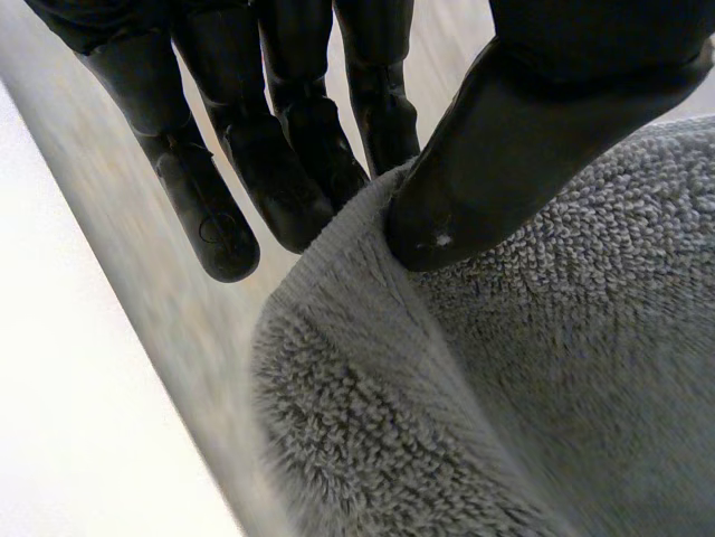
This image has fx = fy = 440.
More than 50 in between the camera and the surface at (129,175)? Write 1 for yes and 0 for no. 0
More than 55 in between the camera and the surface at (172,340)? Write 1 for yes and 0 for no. 0
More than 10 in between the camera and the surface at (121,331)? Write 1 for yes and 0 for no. 1
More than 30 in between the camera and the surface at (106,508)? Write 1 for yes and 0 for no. 0
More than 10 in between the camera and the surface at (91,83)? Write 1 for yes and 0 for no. 1
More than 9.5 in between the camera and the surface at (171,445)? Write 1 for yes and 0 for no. 1
